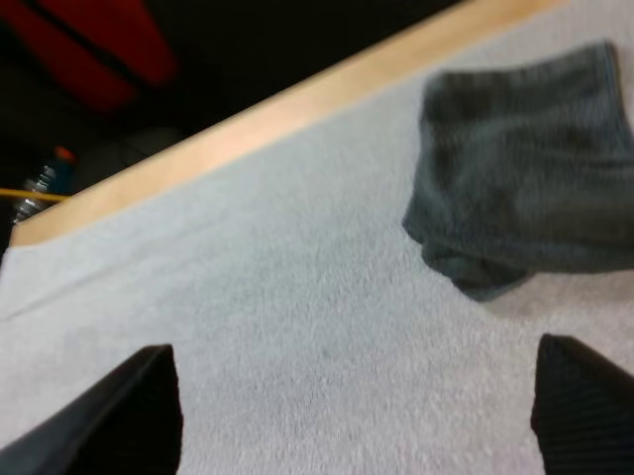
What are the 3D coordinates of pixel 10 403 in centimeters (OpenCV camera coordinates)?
(-35.5, 17.7, 68.8)

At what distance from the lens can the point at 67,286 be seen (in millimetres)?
697

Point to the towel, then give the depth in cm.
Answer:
(525, 208), 38.3 cm

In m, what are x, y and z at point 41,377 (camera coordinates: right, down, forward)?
(-0.311, 0.144, 0.669)

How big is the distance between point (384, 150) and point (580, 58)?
0.160 m

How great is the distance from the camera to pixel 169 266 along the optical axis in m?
0.610

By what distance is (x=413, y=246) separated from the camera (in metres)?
0.460

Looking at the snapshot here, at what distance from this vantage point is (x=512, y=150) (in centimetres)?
38.3

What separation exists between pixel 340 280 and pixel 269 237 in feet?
0.309

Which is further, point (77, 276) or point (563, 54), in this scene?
point (77, 276)

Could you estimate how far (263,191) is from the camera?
57.2 centimetres

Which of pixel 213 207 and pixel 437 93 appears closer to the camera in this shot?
pixel 437 93

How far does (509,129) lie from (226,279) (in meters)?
0.287

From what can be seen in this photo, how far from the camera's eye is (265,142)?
1.948 feet

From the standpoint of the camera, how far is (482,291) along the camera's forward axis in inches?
16.15

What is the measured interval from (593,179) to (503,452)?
0.176 metres

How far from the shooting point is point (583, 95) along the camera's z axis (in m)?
0.418

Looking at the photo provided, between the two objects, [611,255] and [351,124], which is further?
[351,124]
